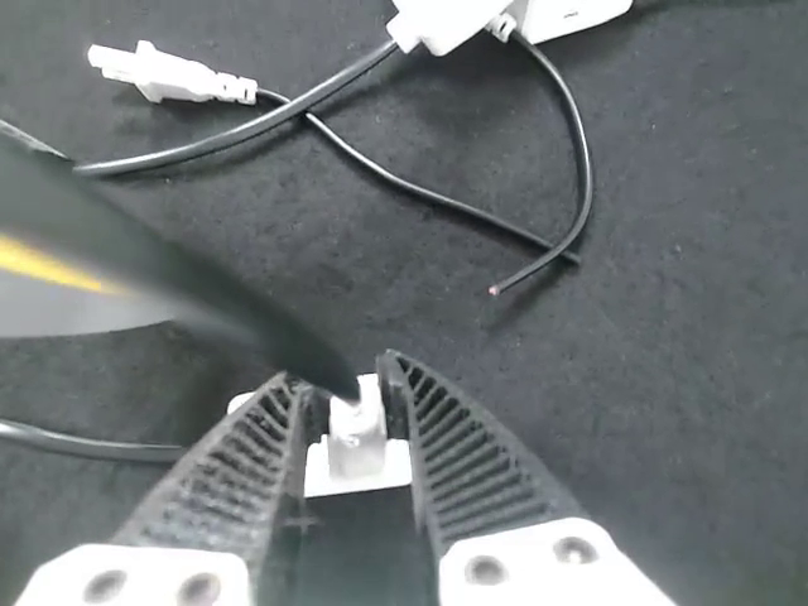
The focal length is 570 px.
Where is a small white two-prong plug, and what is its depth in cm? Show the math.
Pixel: (183, 78)
Edge pixels: (163, 99), (178, 58)
Size in pixels = sqrt((178 - 163)**2 + (99 - 58)**2) = 44 px
Physical size ~ 1.6 cm
Distance from the camera = focal length * physical size / size in pixels = 570 * 1.6 / 44 = 20.7 cm
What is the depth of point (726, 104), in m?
0.210
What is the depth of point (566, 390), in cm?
17.3
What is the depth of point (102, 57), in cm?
19.0
